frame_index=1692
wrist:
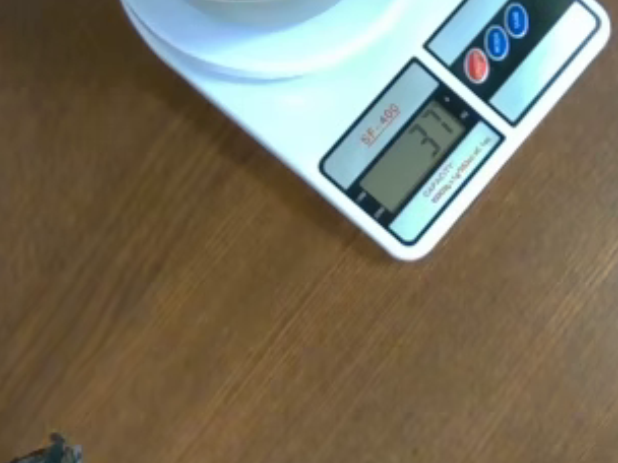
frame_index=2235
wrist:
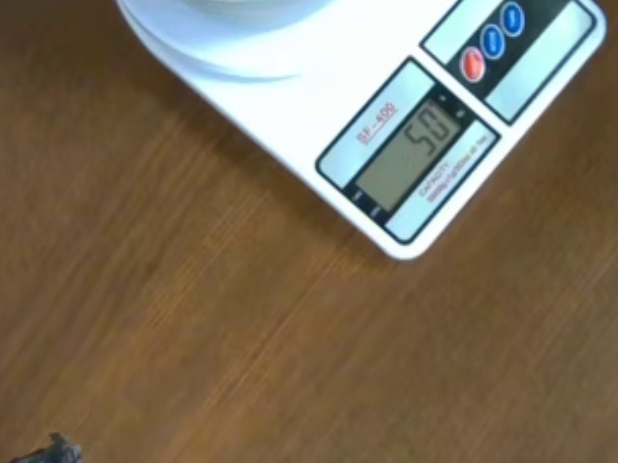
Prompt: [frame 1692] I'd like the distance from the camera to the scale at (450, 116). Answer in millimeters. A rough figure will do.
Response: 295

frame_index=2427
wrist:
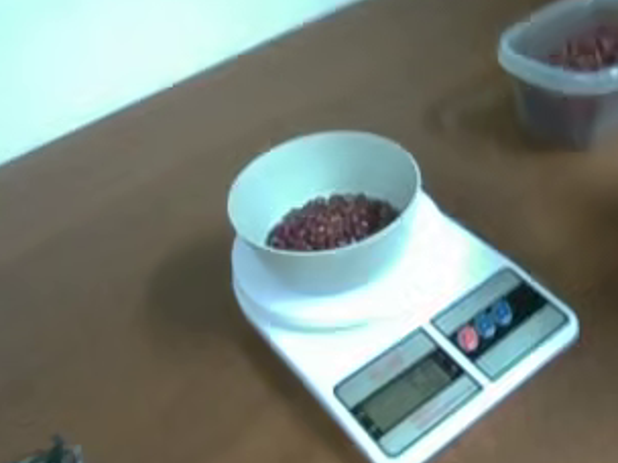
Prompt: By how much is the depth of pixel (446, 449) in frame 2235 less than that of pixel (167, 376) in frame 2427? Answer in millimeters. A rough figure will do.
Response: 144

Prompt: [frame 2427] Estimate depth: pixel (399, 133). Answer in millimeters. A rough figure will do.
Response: 597

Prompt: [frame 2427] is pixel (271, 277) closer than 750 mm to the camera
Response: yes

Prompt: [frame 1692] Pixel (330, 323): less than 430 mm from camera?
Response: yes

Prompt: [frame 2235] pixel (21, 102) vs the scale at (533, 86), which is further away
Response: pixel (21, 102)

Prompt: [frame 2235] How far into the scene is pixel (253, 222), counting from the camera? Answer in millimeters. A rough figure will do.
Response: 316

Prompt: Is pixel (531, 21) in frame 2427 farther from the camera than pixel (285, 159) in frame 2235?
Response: yes

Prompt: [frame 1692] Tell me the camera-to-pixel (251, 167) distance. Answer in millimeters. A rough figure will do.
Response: 322

